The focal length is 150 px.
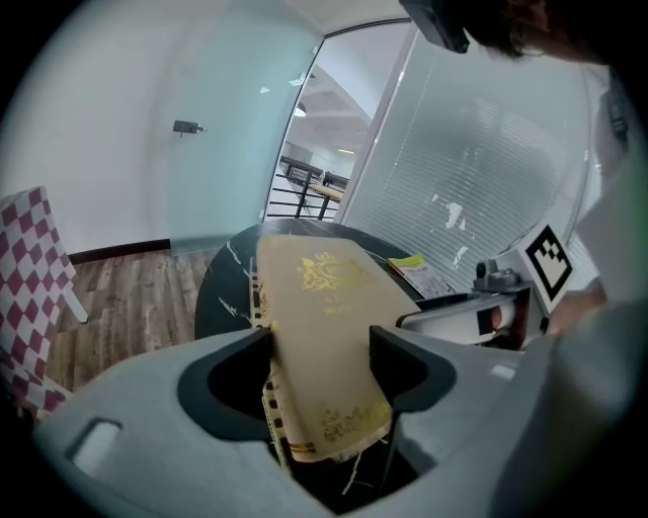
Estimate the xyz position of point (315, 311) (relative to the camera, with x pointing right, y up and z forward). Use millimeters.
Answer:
(-6, -40, 107)

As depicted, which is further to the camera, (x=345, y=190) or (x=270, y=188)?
(x=270, y=188)

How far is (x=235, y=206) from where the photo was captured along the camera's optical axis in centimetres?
127.4

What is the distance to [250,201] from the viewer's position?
136.4 centimetres

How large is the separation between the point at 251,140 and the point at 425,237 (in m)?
1.448

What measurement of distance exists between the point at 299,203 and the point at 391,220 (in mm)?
1742

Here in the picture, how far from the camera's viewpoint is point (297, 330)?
0.096 m

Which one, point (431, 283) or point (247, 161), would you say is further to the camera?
point (247, 161)

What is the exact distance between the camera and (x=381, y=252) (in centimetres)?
55.8

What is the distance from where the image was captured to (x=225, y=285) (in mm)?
197

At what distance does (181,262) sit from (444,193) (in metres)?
1.858

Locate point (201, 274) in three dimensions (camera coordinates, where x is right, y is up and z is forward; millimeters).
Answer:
(-984, -146, 1036)

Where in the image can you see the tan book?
[324,303]

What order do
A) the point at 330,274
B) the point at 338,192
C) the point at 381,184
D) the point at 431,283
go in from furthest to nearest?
the point at 338,192
the point at 381,184
the point at 431,283
the point at 330,274

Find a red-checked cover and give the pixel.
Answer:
(36, 283)

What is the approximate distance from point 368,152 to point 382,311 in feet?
2.934

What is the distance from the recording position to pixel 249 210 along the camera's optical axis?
1409 millimetres

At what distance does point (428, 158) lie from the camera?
56.5cm

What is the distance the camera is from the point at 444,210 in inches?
22.40
